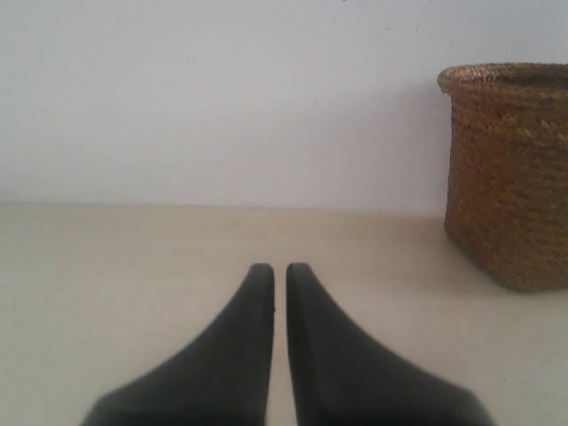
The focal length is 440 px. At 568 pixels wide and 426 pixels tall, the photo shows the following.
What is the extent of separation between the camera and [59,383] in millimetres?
371

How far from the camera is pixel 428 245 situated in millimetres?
601

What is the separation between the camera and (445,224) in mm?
621

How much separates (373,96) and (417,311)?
30.1 centimetres

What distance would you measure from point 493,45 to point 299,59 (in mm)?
254

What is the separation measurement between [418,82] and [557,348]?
36.0cm

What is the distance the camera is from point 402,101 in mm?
616

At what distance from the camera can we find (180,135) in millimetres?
652

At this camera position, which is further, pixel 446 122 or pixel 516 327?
pixel 446 122

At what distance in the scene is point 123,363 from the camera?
1.292 ft

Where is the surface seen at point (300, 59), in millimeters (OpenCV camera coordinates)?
(25, -182, 596)

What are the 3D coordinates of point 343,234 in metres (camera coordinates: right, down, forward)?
(0.088, 0.059, 0.624)

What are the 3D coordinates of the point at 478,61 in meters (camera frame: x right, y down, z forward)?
(0.263, -0.176, 0.590)

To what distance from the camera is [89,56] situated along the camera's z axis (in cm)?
60.9

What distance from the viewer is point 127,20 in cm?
58.6

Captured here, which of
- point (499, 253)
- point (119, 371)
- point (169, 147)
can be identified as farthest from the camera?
point (169, 147)

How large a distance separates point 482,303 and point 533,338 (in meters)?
0.061

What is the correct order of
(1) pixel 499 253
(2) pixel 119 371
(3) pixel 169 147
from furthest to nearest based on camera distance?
(3) pixel 169 147 > (1) pixel 499 253 > (2) pixel 119 371

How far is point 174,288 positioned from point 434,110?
424 mm

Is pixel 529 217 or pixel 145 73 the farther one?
pixel 145 73

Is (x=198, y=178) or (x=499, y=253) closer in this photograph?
(x=499, y=253)

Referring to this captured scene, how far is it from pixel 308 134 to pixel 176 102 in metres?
0.197

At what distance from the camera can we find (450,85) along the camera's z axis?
49.3 cm
